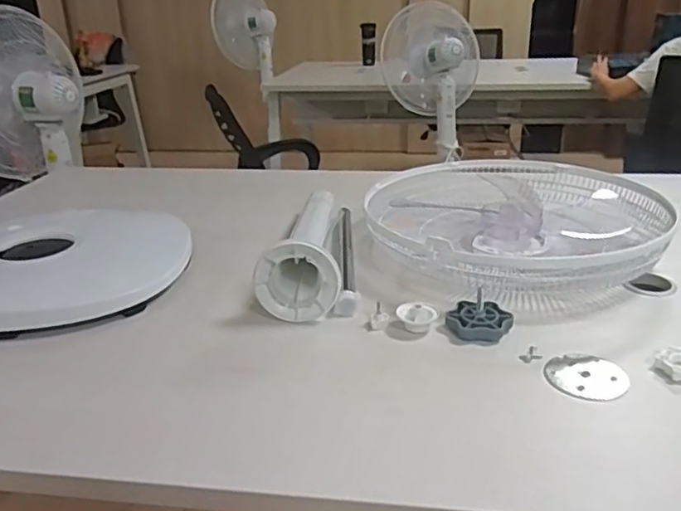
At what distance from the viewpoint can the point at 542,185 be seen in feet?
3.70

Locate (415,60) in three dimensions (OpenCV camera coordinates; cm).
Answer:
(31.5, -81.5, 260.4)

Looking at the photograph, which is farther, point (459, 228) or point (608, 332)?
point (459, 228)

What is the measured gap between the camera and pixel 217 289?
2.827 feet

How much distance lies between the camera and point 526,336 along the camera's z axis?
738mm

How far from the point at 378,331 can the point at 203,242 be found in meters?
0.37

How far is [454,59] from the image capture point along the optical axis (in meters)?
2.44

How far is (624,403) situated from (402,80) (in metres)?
2.16

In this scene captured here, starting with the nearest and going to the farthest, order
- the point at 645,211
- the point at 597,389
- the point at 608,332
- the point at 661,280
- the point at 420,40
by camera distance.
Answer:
1. the point at 597,389
2. the point at 608,332
3. the point at 661,280
4. the point at 645,211
5. the point at 420,40

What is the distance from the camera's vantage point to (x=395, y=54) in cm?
261.1

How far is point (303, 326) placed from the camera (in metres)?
0.78

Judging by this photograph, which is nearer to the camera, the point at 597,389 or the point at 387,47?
the point at 597,389

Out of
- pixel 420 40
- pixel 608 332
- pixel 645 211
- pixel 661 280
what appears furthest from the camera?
pixel 420 40

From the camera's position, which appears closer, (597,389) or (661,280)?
(597,389)

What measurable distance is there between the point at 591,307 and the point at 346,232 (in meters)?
0.39

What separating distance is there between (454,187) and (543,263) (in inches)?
13.15

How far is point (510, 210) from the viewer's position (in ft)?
3.17

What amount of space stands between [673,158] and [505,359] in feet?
6.61

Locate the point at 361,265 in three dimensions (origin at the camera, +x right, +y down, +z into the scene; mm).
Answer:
(31, 15, 926)

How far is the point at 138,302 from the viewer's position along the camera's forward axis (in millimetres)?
827

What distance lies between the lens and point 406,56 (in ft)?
8.56

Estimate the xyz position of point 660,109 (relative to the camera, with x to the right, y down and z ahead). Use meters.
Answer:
(1.166, -0.533, 2.275)

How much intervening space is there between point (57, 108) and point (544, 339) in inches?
55.57
